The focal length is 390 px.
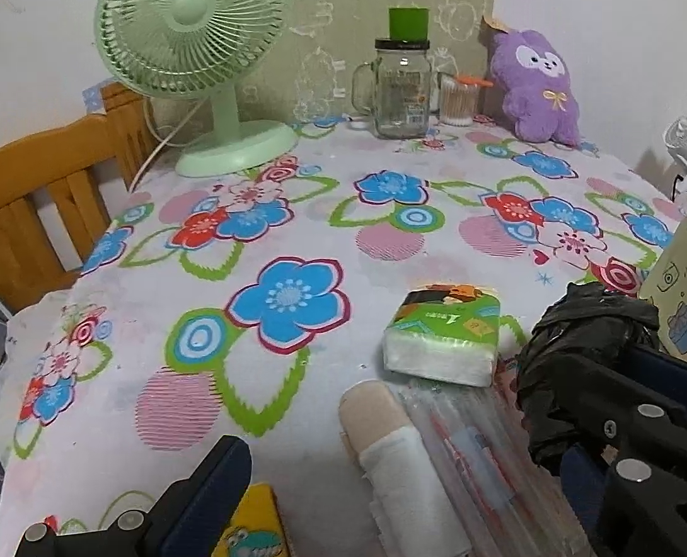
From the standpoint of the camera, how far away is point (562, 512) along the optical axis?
12.7 centimetres

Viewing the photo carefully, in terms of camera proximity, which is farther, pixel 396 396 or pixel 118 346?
pixel 118 346

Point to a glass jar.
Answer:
(400, 85)

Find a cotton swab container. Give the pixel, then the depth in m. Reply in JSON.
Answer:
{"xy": [460, 102], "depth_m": 0.532}

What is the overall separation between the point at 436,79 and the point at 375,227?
407mm

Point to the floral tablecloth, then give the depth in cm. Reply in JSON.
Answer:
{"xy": [300, 242], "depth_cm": 31.3}

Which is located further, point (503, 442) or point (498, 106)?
point (498, 106)

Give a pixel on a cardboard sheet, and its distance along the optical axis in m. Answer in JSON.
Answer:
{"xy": [337, 17], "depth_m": 0.502}

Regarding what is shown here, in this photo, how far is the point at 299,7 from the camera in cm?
48.4

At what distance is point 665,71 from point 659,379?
2.938ft

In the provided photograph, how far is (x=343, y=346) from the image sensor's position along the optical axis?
22.4 centimetres

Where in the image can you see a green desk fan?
[197,26]

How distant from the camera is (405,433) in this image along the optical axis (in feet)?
0.51

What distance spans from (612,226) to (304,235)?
0.29m

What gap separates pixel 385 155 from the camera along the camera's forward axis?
0.46 meters

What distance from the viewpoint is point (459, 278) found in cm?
26.3

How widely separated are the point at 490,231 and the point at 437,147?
0.21 meters

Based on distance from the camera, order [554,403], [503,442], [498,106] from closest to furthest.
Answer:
[554,403] → [503,442] → [498,106]

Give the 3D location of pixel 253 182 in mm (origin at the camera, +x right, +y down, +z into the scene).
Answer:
(-102, -109, 420)

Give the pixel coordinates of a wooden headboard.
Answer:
[17, 199]

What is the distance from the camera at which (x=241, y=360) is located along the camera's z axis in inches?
8.71

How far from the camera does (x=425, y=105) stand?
475mm

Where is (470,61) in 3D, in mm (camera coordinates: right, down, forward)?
(197, -378, 562)
